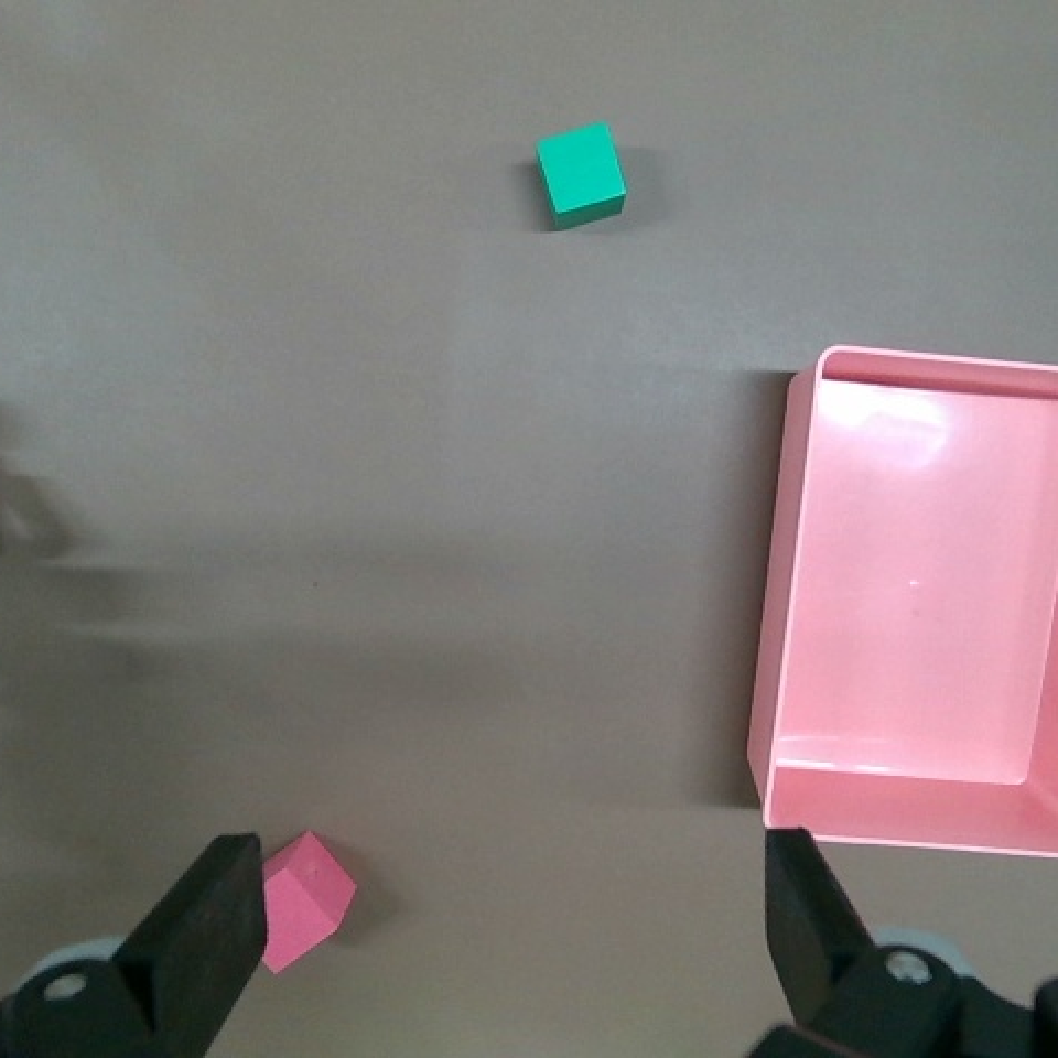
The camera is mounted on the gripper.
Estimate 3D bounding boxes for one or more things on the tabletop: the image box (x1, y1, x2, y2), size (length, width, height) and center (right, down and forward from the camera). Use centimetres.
- green cube: [538, 123, 626, 229]; [5.2, 5.0, 5.3]; [3.6, -23.7, 58.0] cm

